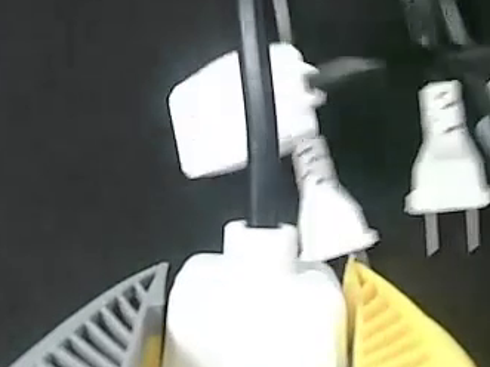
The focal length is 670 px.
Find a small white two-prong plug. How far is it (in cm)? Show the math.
Pixel: (449, 182)
Edges: (413, 168), (483, 168)
Span in the image = 483 − 413 = 70 px
True span ≈ 2.0 cm
Distance = focal length × true span / span in the image = 670 × 2.0 / 70 = 19.1 cm
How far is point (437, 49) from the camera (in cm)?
21.4
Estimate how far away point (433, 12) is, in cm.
21.5
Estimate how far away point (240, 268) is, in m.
0.113
